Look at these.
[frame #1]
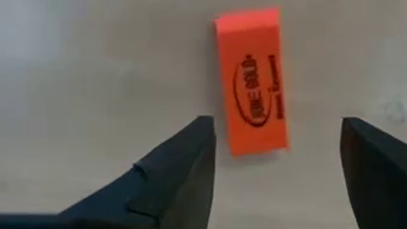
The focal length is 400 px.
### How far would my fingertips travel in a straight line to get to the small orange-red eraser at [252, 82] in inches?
Something like 1.3 inches.

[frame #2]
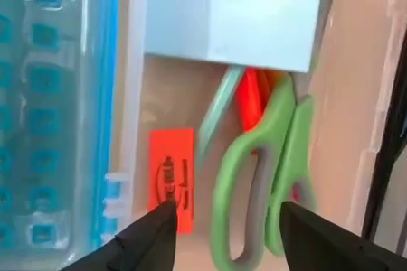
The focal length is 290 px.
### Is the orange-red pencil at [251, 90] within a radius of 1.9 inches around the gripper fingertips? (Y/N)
N

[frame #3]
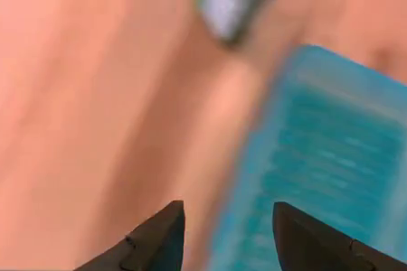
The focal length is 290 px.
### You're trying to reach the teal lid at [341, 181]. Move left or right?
Hmm, right.

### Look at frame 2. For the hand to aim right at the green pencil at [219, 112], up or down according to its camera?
Shift up.

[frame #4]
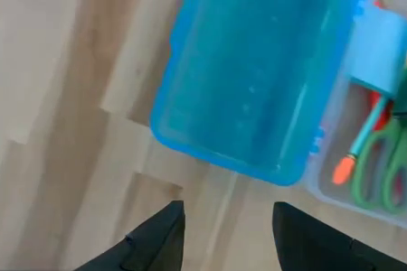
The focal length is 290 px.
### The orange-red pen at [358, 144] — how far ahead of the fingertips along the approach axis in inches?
Close to 7.1 inches.

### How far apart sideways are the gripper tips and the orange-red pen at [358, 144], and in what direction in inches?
Close to 5.4 inches right.

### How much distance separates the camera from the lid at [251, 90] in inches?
Looks like 10.7 inches.

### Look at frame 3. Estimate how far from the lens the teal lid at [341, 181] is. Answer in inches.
Estimated at 9.1 inches.

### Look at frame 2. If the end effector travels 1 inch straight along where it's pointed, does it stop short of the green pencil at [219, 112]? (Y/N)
Y

